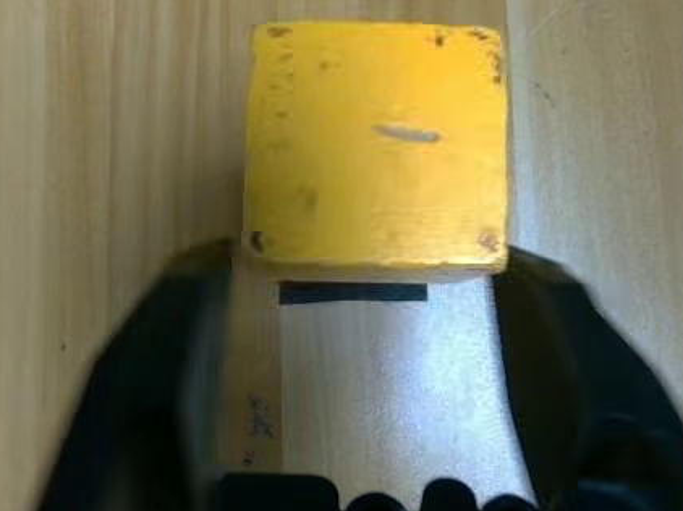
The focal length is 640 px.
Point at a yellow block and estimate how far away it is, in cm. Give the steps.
Position in the image: (377, 118)
Edges: (248, 151), (505, 151)
Size in pixels = 505 − 248 = 257 px
Actual size ≈ 4.1 cm
Distance from the camera = focal length × actual size ÷ size in pixels = 640 × 4.1 ÷ 257 = 10.2 cm
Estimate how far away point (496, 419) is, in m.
0.20
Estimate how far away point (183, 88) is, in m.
0.22
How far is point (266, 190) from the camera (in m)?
0.10
